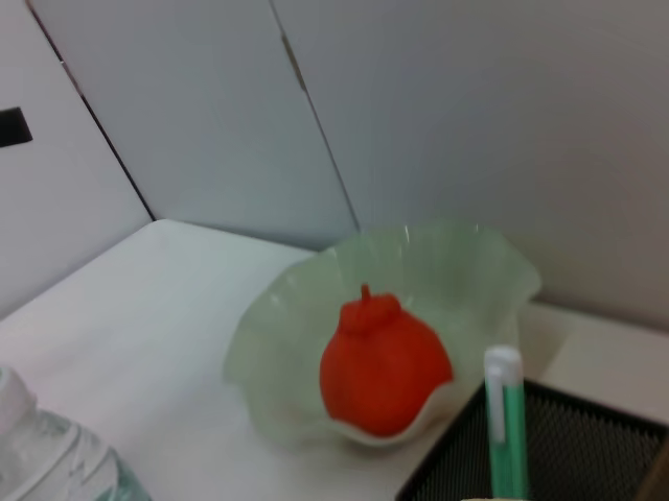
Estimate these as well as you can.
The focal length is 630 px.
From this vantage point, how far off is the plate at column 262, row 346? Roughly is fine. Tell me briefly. About 466 millimeters.
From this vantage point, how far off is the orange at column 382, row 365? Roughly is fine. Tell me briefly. About 382 millimeters.
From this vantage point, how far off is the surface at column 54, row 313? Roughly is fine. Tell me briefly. About 729 millimeters.
